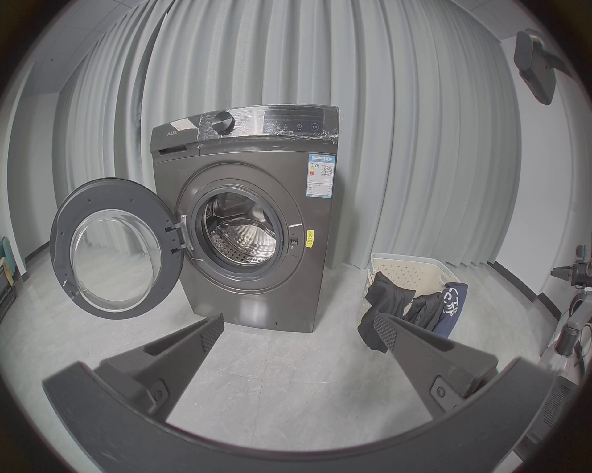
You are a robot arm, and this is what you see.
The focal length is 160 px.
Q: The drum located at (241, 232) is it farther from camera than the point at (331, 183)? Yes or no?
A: yes
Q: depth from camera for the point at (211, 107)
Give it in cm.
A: approx. 73.5cm
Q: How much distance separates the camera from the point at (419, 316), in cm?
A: approx. 40.9cm
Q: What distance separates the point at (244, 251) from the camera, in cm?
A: approx. 73.0cm
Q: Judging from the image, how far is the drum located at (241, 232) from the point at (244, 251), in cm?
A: approx. 11.3cm
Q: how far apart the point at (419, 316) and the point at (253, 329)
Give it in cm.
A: approx. 66.7cm
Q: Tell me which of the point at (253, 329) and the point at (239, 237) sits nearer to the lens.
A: the point at (253, 329)
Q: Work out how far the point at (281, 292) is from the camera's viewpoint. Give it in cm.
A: approx. 54.8cm
